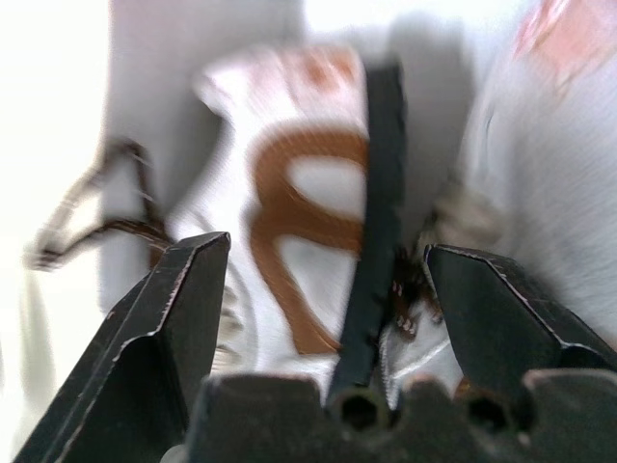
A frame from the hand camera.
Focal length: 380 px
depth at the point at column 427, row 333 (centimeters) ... 11.2
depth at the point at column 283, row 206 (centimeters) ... 11.0
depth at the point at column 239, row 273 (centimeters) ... 12.0
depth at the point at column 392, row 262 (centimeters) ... 10.9
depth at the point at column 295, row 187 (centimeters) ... 10.8
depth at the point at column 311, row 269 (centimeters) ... 11.3
